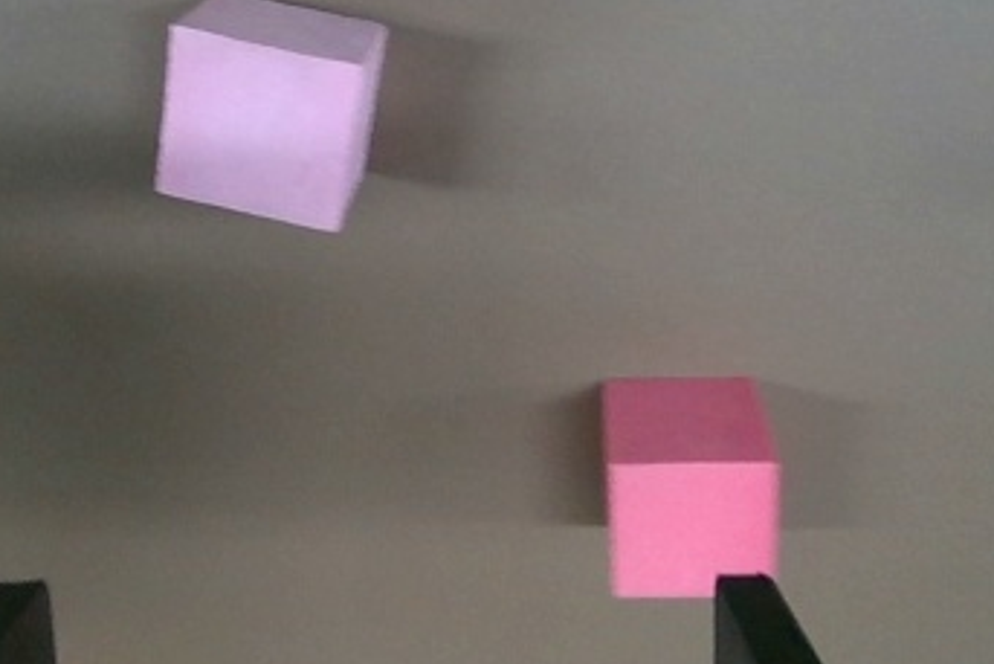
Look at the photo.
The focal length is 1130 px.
Assuming the lens faces south, is the red block located at (691, 485) west or east of the pink block located at (273, 108)?
West
To put the red block located at (691, 485) on the opposite side of the pink block located at (273, 108) in the camera's view, should it be moved left or right?
Left
Suppose the image is a map with north at the bottom. Is the pink block located at (273, 108) north of the red block located at (691, 485)?
No
